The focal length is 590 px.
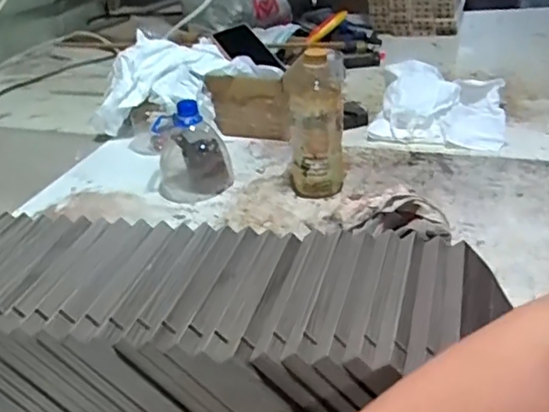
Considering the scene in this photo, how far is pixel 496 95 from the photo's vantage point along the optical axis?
3.456ft

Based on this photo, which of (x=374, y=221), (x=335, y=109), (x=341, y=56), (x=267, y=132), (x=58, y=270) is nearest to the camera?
(x=58, y=270)

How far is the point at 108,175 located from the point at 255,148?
0.824 feet

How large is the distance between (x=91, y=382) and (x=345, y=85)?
100.3 centimetres

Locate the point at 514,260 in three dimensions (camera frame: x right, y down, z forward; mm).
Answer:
(290, 66, 694)

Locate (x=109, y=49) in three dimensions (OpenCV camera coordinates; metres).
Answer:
(-0.421, -0.398, 1.525)

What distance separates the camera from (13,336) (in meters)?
0.44

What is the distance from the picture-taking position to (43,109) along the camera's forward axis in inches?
52.40

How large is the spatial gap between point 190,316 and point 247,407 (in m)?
0.08

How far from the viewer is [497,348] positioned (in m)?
0.28

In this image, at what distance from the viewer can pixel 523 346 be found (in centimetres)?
27.6

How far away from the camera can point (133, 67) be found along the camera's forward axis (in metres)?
1.06

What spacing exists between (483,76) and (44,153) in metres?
0.89

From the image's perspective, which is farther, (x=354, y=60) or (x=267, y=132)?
(x=354, y=60)

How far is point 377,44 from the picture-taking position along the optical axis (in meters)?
1.54

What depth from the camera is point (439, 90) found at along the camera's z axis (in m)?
1.08

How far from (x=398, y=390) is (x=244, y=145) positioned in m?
0.78

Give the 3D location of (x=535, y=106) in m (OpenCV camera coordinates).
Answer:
(0.479, -0.182, 1.053)

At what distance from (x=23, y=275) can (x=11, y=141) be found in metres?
0.75

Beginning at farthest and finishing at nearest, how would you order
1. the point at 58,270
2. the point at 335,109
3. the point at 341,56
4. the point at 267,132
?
the point at 341,56 > the point at 267,132 > the point at 335,109 > the point at 58,270

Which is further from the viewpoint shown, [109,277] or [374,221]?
[374,221]

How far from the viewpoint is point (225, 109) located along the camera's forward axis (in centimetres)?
106.1

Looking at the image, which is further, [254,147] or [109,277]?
[254,147]
